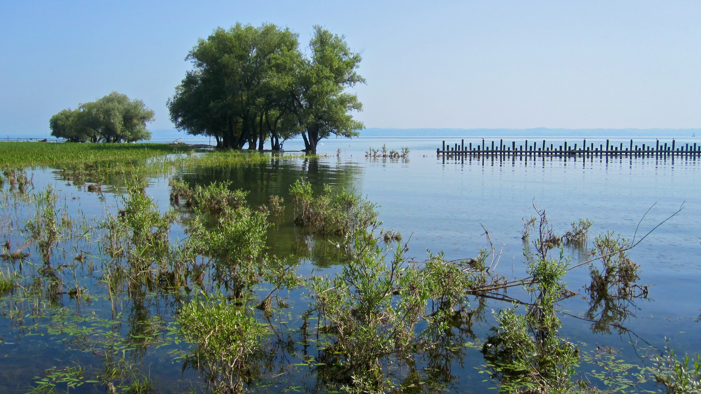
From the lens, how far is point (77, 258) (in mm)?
9375

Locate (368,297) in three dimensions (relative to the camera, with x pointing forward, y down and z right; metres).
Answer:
(5.47, 1.12, 0.20)

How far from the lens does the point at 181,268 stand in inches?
322

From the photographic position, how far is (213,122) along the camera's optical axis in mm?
54031

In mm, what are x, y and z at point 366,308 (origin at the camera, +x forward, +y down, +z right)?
(5496, 1259, 183)

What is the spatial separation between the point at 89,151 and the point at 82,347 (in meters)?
38.9

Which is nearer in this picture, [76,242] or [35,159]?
[76,242]

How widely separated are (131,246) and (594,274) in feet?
27.5

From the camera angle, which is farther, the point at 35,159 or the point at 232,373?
the point at 35,159

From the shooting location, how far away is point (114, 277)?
324 inches

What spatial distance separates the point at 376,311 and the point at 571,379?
89.2 inches

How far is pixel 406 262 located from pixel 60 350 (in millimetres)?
6038

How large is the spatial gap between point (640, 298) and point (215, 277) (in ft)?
22.8

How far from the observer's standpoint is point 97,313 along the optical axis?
6.84 m

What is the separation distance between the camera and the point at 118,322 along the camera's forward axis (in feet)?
21.5

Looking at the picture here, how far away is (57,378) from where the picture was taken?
5141 mm

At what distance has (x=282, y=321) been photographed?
22.2 feet

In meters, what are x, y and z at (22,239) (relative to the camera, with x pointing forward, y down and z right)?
(10.73, 0.93, -7.22)

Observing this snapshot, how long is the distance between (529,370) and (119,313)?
540cm

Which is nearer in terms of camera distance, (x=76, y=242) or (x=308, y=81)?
(x=76, y=242)

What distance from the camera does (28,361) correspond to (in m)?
5.48

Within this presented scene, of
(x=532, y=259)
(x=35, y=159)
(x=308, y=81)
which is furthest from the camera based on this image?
(x=308, y=81)

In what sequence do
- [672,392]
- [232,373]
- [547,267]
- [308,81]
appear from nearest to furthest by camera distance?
[672,392] < [232,373] < [547,267] < [308,81]
